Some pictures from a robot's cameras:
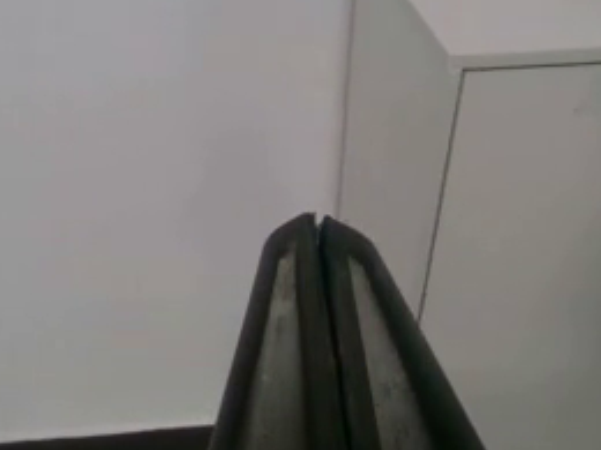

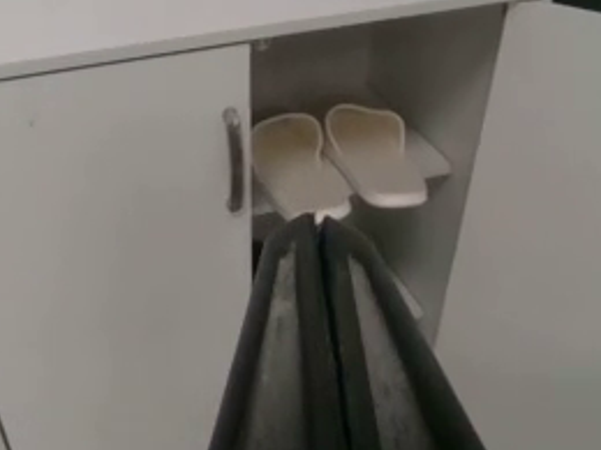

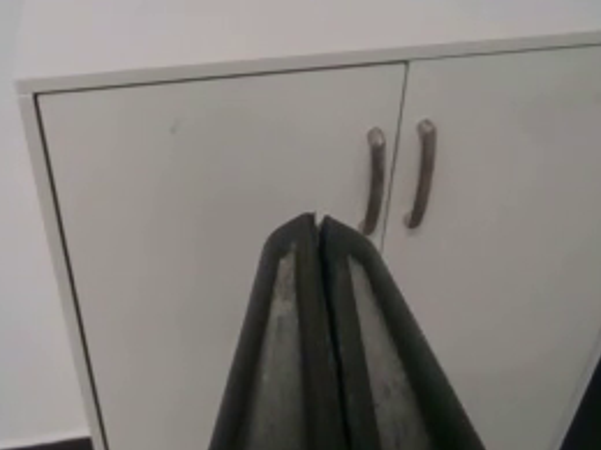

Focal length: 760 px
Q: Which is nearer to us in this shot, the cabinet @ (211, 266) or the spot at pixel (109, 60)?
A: spot at pixel (109, 60)
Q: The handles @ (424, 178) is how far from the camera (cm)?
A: 54.6
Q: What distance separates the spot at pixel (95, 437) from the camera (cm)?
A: 60.9
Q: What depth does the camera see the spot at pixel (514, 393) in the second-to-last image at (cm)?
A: 82.4
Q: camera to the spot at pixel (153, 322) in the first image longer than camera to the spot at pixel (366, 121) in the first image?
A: Yes.
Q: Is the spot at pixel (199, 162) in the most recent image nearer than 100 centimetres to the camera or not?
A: Yes.
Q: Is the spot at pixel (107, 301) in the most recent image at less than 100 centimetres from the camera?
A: Yes.
